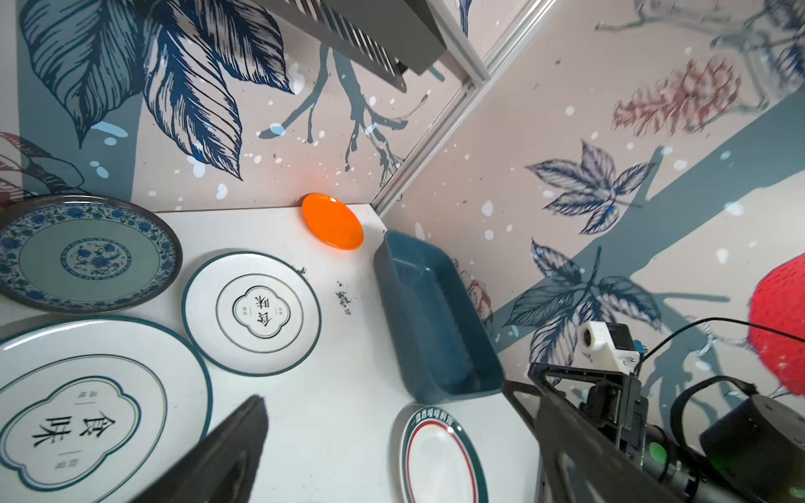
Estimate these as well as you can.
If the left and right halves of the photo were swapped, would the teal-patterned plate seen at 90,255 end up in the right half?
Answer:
yes
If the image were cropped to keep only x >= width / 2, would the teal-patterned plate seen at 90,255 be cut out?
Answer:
yes
